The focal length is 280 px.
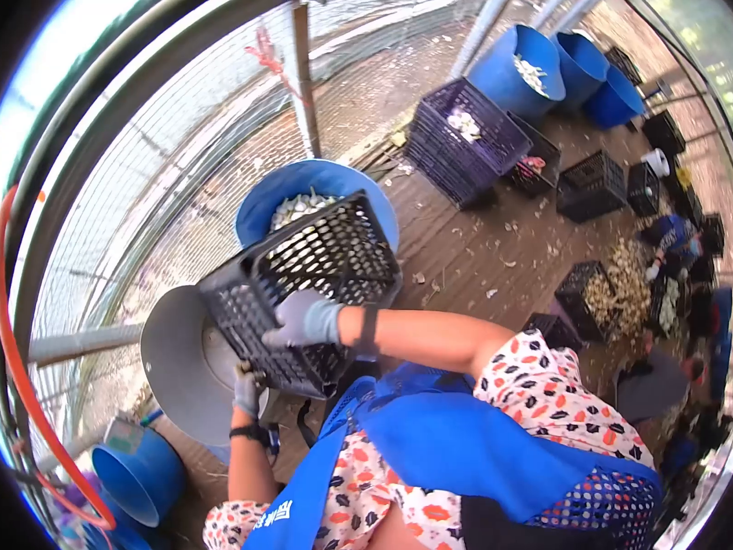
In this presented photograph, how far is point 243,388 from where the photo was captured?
0.50 m

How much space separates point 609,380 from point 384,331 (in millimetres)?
2429

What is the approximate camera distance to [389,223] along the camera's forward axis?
0.94 m

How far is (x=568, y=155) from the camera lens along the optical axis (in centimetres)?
164.8

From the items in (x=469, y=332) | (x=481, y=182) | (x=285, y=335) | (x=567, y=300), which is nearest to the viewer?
(x=469, y=332)

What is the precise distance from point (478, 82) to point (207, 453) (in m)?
2.92

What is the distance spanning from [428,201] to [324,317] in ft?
3.88

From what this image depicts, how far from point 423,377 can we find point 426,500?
0.36 meters

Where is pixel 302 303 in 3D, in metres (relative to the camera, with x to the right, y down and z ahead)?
(-0.097, 0.042, 0.414)

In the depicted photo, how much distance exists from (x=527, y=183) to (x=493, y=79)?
0.69m

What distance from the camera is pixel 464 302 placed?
4.583 ft

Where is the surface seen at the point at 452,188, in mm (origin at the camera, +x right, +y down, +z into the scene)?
(419, -431, 1306)

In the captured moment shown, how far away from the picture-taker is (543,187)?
144.6 centimetres

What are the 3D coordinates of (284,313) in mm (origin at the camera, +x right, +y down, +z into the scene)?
(-126, 58, 416)

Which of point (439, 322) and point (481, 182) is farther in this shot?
point (481, 182)

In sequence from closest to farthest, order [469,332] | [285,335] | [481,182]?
[469,332], [285,335], [481,182]

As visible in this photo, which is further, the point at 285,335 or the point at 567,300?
the point at 567,300

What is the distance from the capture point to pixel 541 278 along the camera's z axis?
146.7 centimetres

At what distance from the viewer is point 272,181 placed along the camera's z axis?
124.8 cm

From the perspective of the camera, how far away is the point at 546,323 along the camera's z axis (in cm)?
134.9

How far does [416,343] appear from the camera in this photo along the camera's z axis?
1.138 feet

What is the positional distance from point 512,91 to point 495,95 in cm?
10.4

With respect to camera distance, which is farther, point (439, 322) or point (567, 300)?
point (567, 300)
